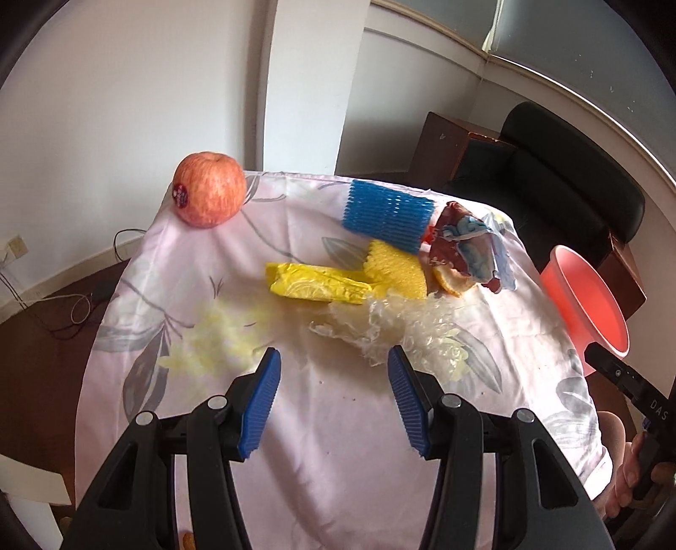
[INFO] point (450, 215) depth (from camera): 9.3 inches
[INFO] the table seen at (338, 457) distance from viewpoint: 5.5 inches
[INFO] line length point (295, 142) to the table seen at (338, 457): 32.1 inches
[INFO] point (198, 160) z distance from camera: 8.0 inches
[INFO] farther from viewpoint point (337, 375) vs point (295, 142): Point (295, 142)
